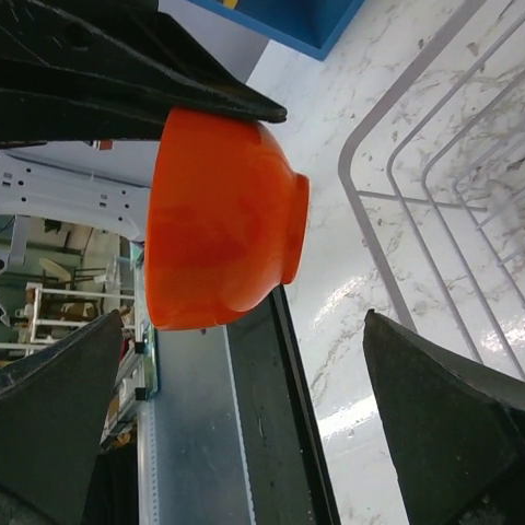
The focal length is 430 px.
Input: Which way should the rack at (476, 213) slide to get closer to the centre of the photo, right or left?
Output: left
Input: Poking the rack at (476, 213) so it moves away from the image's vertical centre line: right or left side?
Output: left
